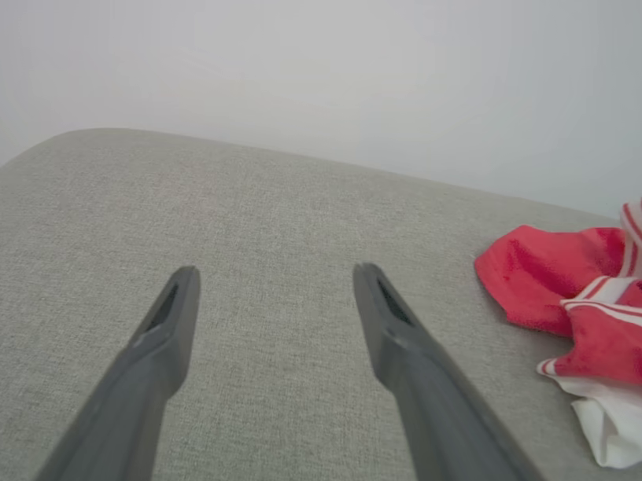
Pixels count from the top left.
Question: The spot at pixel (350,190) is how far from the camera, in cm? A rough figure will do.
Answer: 39 centimetres

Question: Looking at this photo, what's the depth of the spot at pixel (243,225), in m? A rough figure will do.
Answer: 0.32 metres

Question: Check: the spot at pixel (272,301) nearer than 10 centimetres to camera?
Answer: no

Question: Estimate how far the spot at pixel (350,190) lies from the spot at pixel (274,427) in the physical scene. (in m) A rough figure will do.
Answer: 0.24 metres

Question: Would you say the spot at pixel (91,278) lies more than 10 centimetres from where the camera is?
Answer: yes

